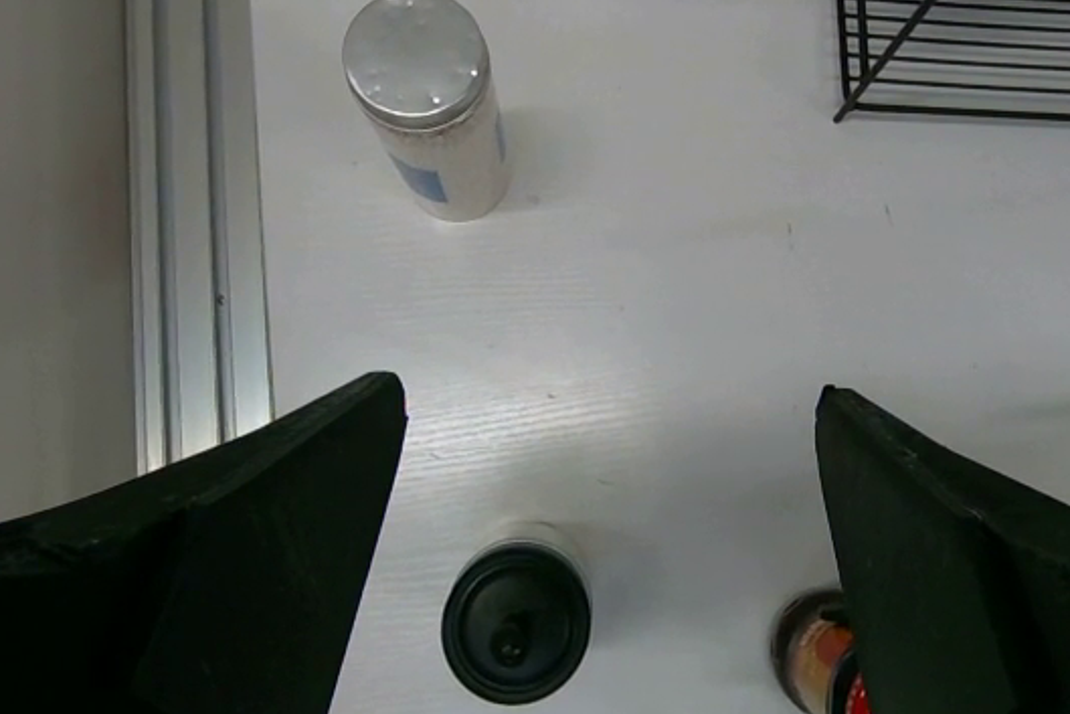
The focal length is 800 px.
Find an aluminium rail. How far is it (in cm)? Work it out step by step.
Location: (183, 138)
Opposite edges: (130, 143), (255, 140)
Size in the image = sqrt((255 - 130)^2 + (143 - 140)^2) = 125 px
Physical size: about 7.8 cm
Depth = focal length * physical size / size in the image = 800 * 7.8 / 125 = 49.9 cm
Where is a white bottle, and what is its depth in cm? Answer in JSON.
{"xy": [427, 108], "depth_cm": 31.7}
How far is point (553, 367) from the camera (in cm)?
45.2
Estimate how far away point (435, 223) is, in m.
0.461
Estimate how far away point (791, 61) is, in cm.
49.9
